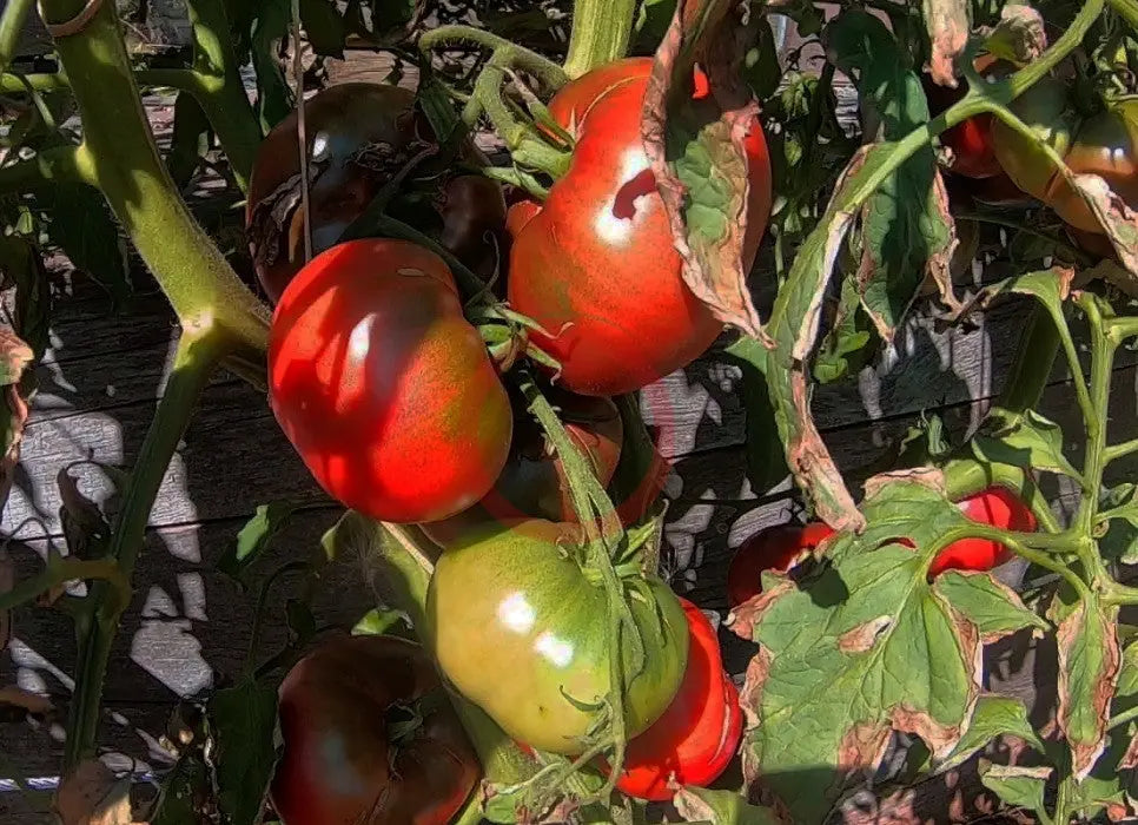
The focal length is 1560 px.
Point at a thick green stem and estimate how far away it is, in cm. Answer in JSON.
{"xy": [136, 521], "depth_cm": 44.5}
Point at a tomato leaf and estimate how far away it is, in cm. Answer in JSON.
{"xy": [905, 191], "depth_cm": 44.5}
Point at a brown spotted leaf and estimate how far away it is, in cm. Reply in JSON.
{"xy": [1087, 679], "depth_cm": 50.6}
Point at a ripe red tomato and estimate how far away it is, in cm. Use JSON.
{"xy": [615, 246], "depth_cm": 40.3}
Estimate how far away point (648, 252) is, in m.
0.402
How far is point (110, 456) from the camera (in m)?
0.635
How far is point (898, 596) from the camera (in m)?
0.494
